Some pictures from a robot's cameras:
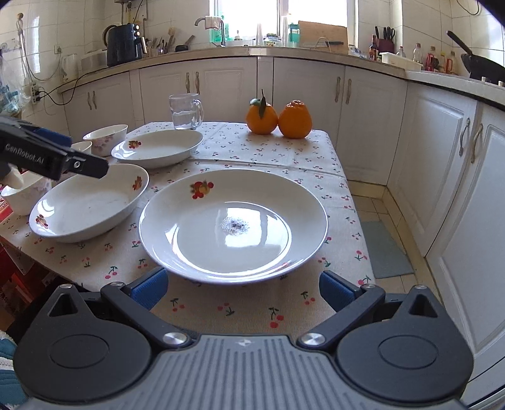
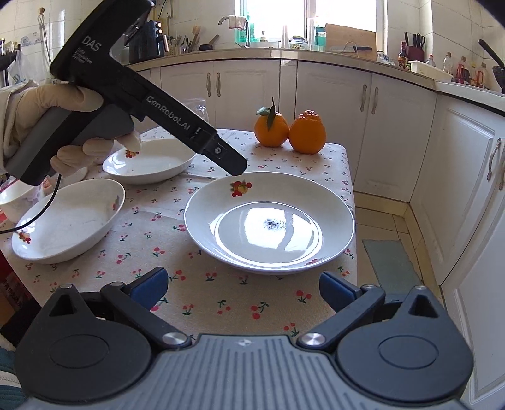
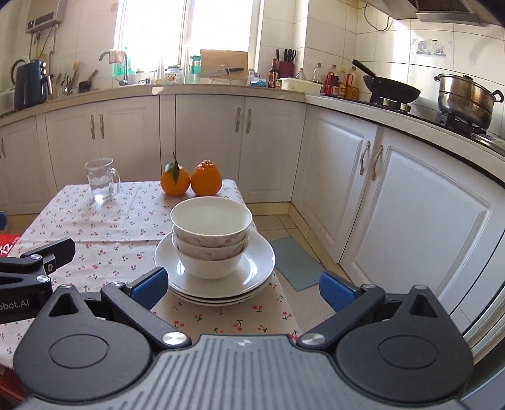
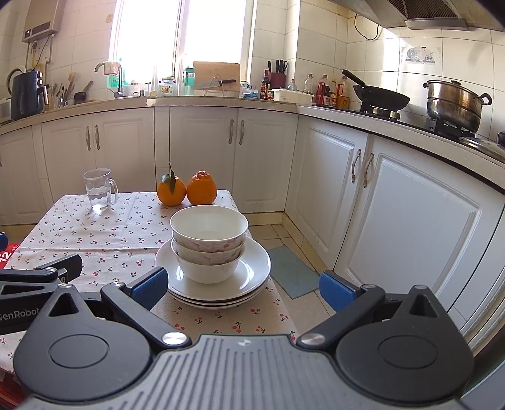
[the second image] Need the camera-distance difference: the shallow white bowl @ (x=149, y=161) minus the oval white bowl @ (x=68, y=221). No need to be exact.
Approximately 7 in
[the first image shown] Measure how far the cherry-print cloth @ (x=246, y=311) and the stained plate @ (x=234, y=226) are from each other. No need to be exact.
Approximately 4 in
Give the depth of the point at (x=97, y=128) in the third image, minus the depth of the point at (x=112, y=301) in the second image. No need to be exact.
39 in
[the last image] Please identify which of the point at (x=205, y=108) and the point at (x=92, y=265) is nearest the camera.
The point at (x=92, y=265)
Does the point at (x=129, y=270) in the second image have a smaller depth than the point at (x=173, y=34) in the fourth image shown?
Yes
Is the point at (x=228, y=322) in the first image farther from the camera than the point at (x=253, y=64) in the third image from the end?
No
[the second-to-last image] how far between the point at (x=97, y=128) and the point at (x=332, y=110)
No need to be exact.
Approximately 50 in
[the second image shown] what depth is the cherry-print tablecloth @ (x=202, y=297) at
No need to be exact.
Approximately 8 in
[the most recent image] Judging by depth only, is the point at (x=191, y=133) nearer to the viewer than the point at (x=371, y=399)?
No
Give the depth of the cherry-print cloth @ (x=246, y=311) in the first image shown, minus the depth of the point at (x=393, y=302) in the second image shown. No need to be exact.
4 in
